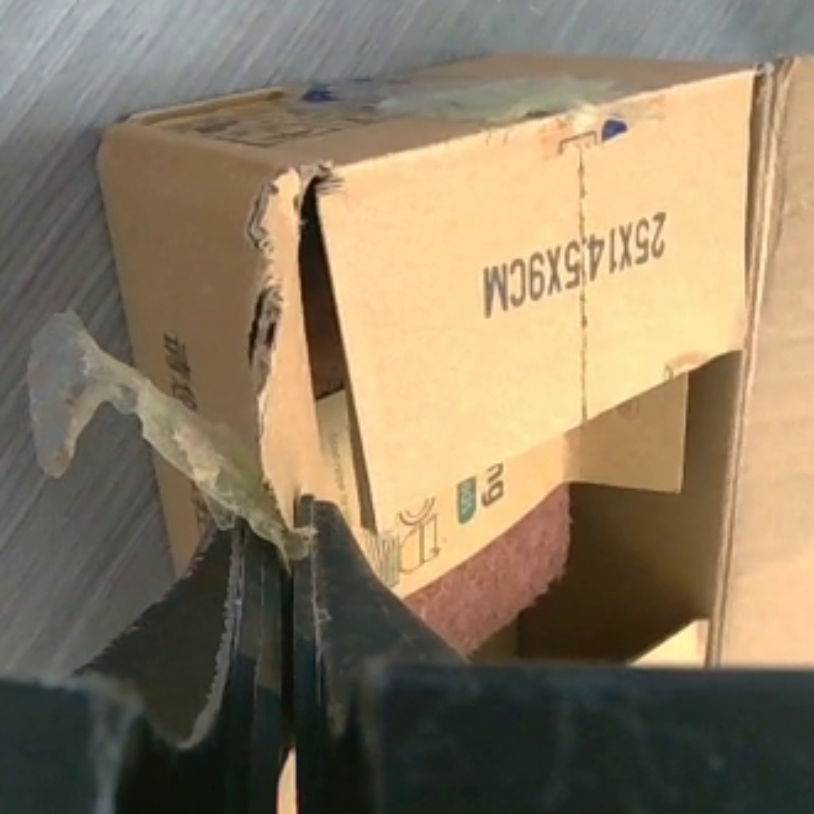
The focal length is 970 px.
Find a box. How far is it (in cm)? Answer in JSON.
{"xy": [489, 247], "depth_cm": 20.3}
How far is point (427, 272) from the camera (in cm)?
19.3
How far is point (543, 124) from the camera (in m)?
0.21
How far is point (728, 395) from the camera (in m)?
0.28
